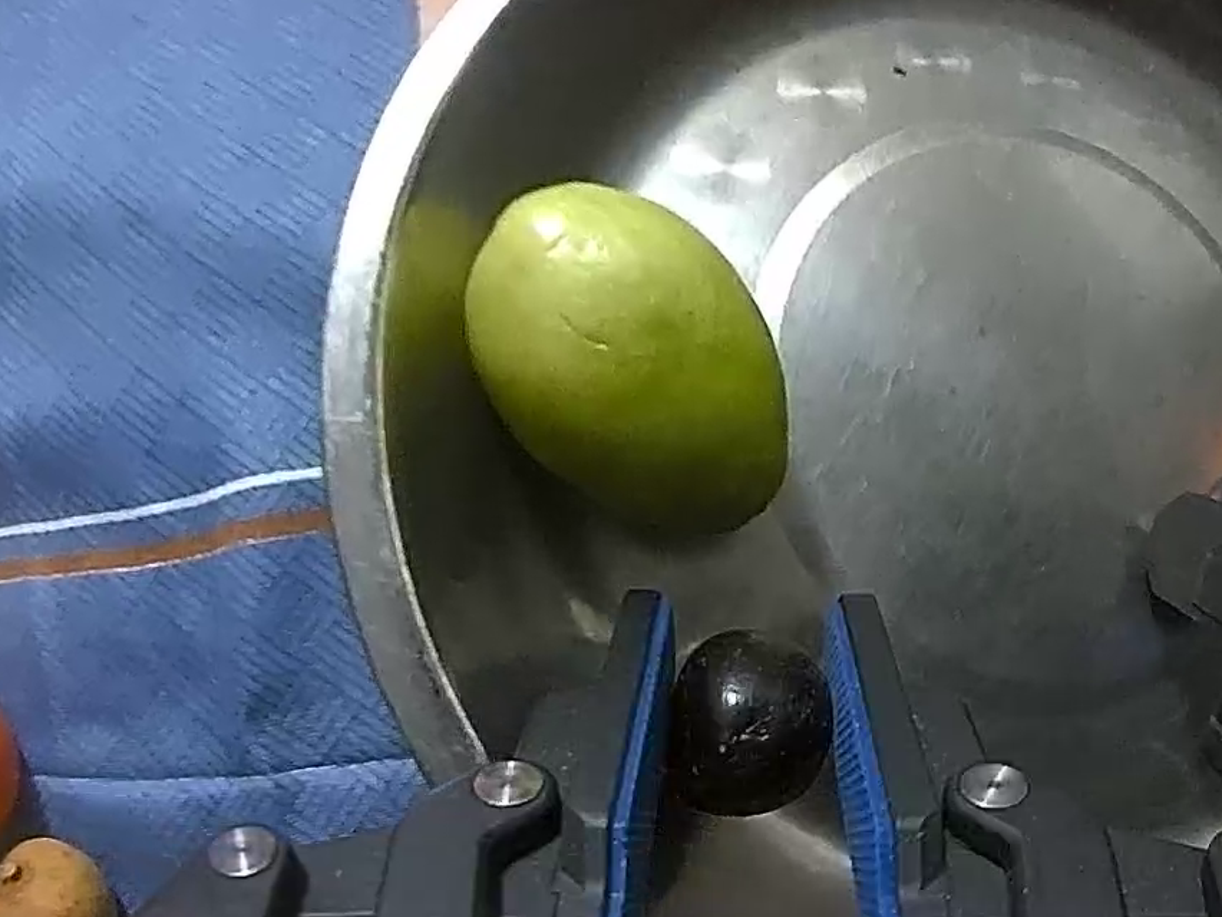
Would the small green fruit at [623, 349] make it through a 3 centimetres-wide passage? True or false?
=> false
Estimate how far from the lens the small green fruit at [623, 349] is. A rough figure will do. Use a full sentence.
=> The small green fruit at [623, 349] appears at a camera distance of 10 centimetres.
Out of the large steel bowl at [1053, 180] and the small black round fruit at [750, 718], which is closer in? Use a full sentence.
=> Measured from the camera, the closer of the large steel bowl at [1053, 180] and the small black round fruit at [750, 718] is the small black round fruit.
